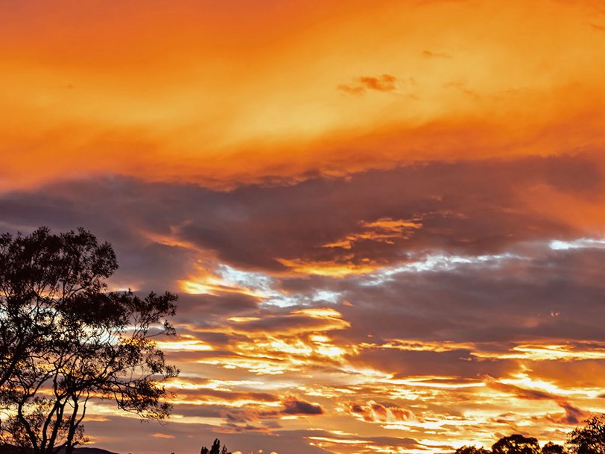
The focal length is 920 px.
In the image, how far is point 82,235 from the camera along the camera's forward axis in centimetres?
6228

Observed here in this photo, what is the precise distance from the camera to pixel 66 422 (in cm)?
6112

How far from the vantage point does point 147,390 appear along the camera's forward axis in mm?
62234

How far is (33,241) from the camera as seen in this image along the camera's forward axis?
6109cm

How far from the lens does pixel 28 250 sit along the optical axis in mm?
60760

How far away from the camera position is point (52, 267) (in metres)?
61.1

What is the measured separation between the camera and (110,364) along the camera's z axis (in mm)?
61743

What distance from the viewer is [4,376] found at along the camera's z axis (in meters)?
59.4
